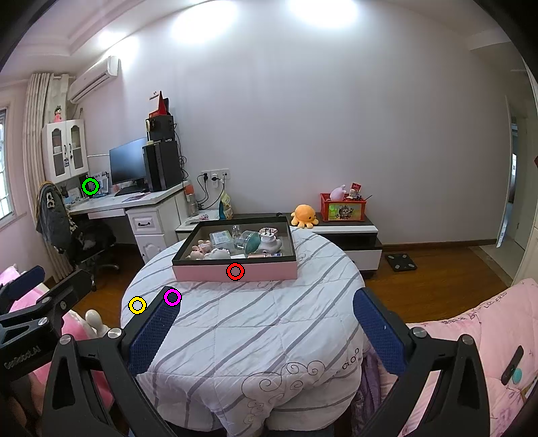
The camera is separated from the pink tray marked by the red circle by 43.5 centimeters.
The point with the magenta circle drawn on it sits 10.1 centimeters from the camera.
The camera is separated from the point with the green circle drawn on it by 178.4 centimeters.
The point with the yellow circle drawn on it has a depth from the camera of 36.3 centimeters.
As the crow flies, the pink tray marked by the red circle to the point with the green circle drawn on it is 251.6 centimeters.
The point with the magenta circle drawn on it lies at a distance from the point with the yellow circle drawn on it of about 36.7 centimeters.
